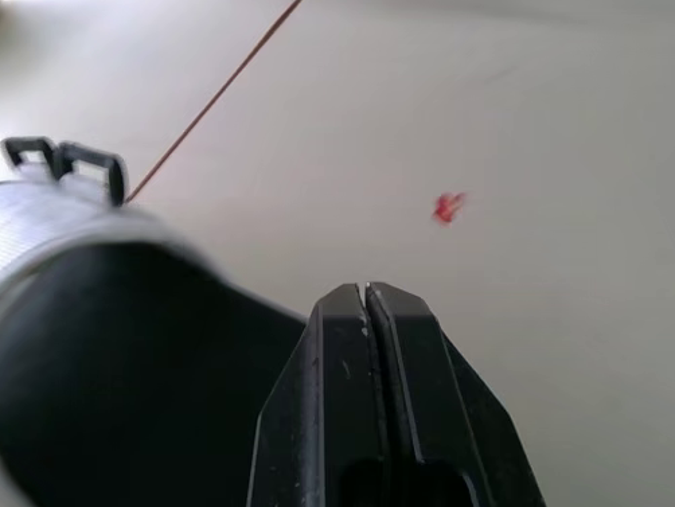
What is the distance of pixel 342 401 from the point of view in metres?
0.06

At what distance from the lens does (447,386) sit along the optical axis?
6.5 cm

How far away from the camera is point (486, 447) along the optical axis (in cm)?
6.1

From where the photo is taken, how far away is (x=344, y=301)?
0.08 metres

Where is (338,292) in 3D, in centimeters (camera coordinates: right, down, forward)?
(0.0, 0.6, 8.5)

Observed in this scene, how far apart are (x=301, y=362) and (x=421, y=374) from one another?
0.02 metres

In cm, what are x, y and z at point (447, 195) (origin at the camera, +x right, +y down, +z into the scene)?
(3.9, -2.0, 18.9)

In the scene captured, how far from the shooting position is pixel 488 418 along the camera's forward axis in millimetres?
64

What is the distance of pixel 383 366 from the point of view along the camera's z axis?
0.07 meters

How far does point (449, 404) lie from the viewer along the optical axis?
63mm

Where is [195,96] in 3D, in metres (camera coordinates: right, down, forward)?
(-0.071, -0.079, 0.262)

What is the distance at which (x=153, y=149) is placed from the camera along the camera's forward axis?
0.25m

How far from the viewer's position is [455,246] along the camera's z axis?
0.18 m
